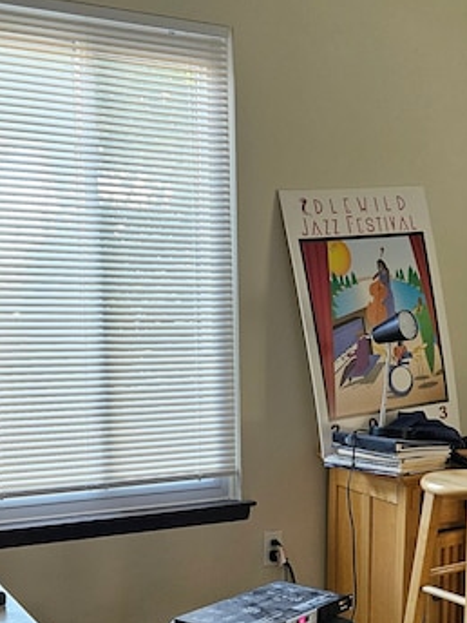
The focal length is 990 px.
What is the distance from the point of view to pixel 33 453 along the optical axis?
9.66ft

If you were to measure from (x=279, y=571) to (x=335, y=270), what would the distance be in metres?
1.03

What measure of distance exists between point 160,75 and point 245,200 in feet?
1.46

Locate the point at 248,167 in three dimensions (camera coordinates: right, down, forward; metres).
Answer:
(0.06, -0.45, 3.25)

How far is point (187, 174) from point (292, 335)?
24.2 inches

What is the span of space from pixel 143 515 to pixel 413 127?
1634mm

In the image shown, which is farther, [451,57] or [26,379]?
[451,57]

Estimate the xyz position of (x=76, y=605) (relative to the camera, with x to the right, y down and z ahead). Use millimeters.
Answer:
(-468, 883, 2963)

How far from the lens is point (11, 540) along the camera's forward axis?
9.37 feet

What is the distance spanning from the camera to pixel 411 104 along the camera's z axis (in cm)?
353

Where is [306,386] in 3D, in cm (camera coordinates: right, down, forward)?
(25, 25, 333)

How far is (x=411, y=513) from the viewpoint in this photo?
2967 mm

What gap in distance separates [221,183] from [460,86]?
40.3 inches

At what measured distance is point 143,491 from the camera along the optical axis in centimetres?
311

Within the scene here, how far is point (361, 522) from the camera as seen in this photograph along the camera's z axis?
10.4 ft

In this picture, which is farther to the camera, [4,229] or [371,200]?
[371,200]

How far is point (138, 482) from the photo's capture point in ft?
10.1

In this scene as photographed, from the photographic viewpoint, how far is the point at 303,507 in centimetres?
333

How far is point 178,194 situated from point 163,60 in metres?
0.39

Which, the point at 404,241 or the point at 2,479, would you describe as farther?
the point at 404,241

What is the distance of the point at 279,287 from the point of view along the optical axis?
329 centimetres
